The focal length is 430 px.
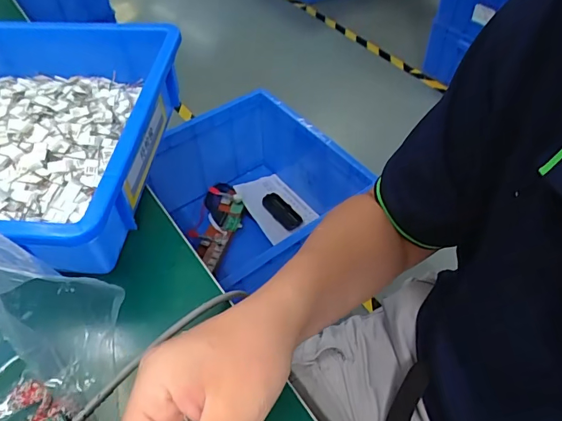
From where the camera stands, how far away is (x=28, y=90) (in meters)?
0.461

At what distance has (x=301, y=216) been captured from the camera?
3.485 feet

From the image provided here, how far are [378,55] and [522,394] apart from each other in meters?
1.941

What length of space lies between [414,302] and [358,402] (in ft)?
0.426

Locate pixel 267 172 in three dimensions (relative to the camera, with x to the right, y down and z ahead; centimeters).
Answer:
(-3.7, -10.6, 118.3)

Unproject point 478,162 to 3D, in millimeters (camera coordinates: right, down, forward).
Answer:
(142, -35, 305)

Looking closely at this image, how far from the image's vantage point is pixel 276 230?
3.369 ft

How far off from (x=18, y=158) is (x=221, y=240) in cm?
60.9

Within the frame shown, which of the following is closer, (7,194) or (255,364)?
(255,364)

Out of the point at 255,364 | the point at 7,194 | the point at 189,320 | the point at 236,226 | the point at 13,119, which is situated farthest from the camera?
the point at 236,226

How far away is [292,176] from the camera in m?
1.099

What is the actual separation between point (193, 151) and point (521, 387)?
837 mm

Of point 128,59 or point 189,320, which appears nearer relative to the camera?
point 189,320

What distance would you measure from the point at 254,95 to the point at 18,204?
733mm

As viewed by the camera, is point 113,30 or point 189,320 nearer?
point 189,320

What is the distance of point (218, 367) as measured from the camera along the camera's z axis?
221mm

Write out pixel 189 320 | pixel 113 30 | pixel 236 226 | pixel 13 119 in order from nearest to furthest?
pixel 189 320
pixel 13 119
pixel 113 30
pixel 236 226

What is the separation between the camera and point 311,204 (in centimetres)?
105.4

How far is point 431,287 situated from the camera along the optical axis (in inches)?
20.74

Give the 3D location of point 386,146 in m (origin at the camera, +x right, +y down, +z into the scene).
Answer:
(0.491, -0.300, 1.982)

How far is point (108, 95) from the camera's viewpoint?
0.480 m

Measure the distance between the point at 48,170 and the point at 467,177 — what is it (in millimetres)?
360

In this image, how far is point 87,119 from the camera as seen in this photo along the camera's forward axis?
0.441 m
